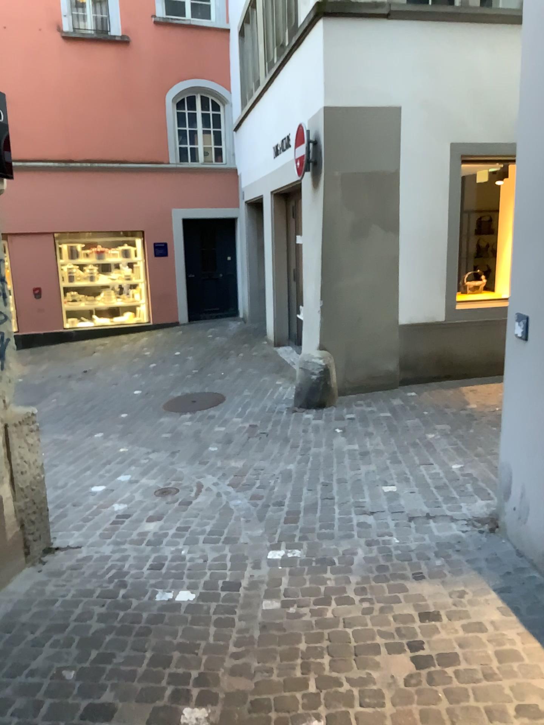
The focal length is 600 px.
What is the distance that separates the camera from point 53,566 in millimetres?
3066

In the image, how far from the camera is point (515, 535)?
3.01 metres

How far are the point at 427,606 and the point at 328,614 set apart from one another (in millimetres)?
426

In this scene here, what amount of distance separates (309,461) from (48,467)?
6.68ft

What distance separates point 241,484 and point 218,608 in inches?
65.6

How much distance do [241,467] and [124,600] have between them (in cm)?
199

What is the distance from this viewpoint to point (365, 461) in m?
4.58

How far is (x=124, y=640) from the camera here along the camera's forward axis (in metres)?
2.38

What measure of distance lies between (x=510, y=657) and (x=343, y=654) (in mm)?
599

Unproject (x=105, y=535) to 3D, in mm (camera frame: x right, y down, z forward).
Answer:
(-958, 1043, 3480)

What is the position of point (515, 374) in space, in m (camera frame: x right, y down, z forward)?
(1.22, 0.10, 3.00)

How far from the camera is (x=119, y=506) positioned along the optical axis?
3.93m

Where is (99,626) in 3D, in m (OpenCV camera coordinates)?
(-0.71, 1.12, 2.48)

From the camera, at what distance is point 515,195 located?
9.31ft

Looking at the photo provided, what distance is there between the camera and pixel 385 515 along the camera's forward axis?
3623 millimetres

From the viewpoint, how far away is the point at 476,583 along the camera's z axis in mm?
2742

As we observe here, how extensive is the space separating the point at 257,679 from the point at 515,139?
2633 mm

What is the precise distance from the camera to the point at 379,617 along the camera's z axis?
2514 millimetres
